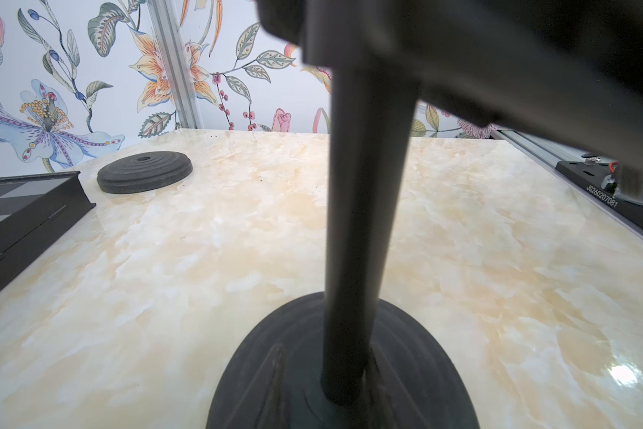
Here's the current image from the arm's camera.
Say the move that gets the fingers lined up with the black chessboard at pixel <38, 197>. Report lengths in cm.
Left: 25.1 centimetres, up: 0.4 centimetres
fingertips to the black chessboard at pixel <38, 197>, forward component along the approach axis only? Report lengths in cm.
About 14.0 centimetres
